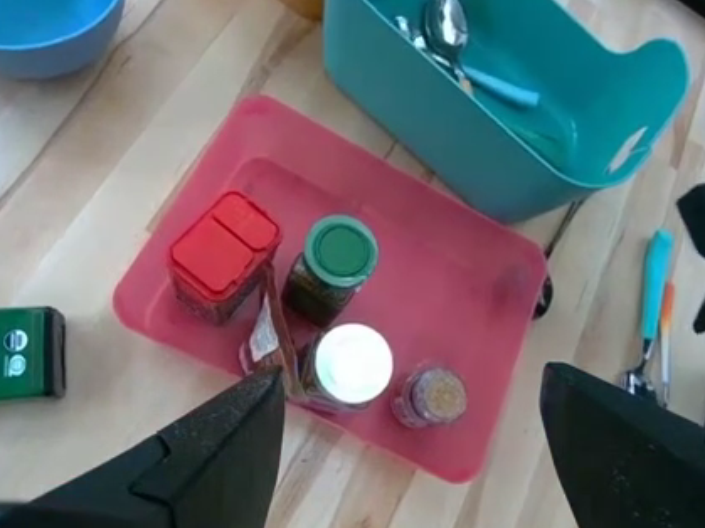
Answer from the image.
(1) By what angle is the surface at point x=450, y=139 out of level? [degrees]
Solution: 83
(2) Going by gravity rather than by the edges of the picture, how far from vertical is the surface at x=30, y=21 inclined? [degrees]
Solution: 86
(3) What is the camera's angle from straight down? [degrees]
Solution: 23
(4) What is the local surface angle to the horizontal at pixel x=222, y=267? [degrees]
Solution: 0
